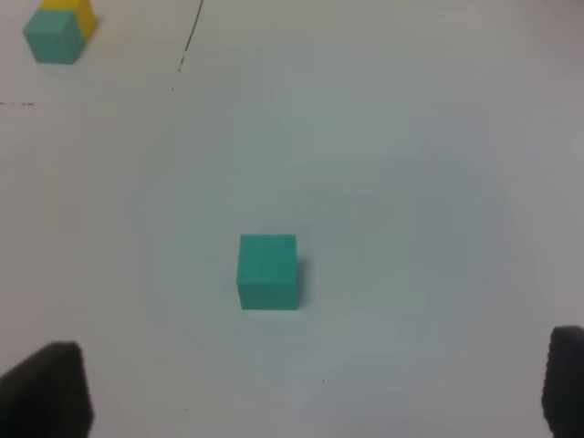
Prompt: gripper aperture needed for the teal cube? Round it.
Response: Just about 4 cm.

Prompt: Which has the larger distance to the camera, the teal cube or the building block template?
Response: Looks like the building block template.

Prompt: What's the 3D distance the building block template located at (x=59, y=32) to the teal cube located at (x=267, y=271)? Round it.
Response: They're about 34 cm apart.

